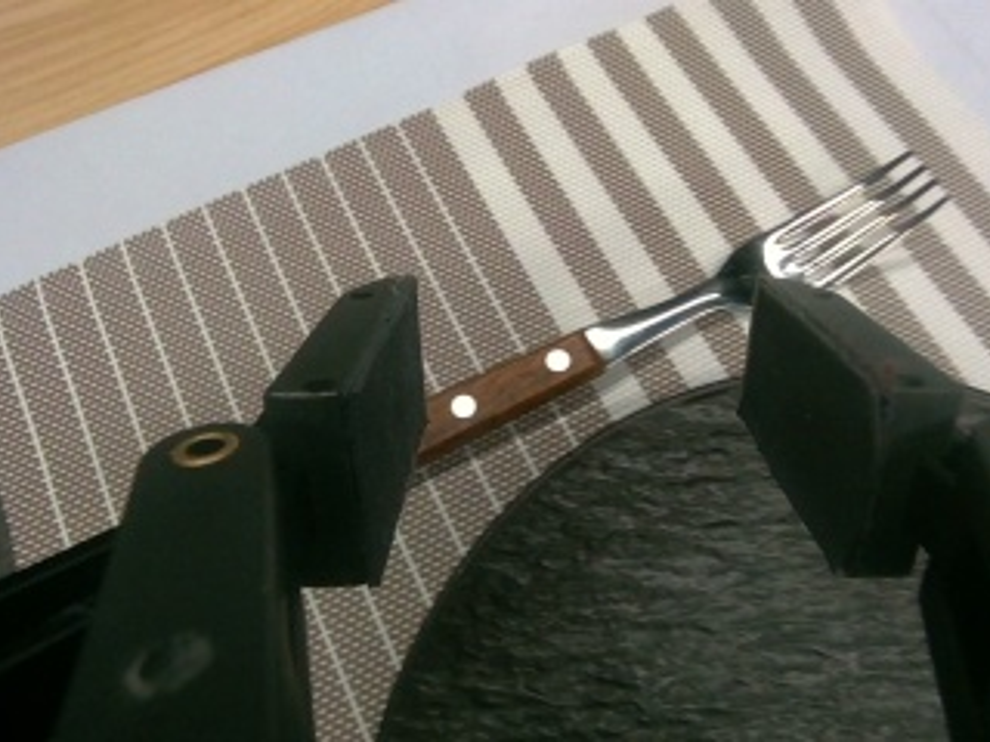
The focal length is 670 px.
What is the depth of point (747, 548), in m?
0.181
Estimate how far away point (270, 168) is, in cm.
25.8
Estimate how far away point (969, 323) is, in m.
0.228
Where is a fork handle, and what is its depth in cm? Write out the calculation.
Pixel: (474, 406)
Opposite edges: (491, 372), (513, 416)
Apparent size = √((513 − 491)² + (416 − 372)²) = 49 px
Real size ≈ 1.5 cm
Distance from the camera = focal length × real size / apparent size = 670 × 1.5 / 49 = 20.5 cm
